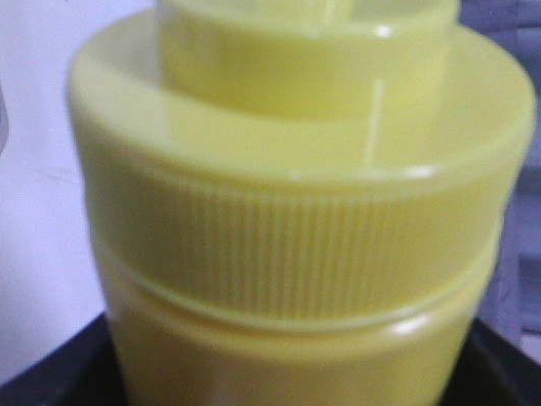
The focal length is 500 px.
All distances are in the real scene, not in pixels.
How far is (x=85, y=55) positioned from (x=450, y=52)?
0.161ft

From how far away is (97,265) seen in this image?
0.068 meters

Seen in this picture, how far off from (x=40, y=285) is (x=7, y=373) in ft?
0.140

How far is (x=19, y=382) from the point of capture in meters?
0.071

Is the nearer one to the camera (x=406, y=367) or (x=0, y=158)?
(x=406, y=367)

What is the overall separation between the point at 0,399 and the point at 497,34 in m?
0.704

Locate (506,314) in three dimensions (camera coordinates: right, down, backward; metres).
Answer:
(0.365, 0.171, -0.783)

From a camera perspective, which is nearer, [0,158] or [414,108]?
[414,108]

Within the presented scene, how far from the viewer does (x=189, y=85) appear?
2.37 inches

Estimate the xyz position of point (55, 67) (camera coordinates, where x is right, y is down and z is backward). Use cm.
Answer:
(-10.8, -6.8, -25.6)

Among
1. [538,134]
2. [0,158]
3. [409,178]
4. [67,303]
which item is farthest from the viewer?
[538,134]

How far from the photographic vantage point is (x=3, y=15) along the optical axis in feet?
0.765

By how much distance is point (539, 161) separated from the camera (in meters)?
0.817

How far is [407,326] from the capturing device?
0.201 feet

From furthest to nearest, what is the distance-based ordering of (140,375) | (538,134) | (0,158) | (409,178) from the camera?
(538,134), (0,158), (140,375), (409,178)

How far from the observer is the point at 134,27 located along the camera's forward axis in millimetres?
72

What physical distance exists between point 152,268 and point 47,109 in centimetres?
22.5

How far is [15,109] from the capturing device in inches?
9.51

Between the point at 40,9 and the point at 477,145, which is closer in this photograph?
the point at 477,145

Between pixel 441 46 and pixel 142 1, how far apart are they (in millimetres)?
270

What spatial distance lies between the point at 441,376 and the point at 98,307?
248mm

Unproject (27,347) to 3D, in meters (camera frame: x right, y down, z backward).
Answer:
(-0.119, 0.071, -0.255)

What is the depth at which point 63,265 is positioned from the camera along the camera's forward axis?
26.8cm
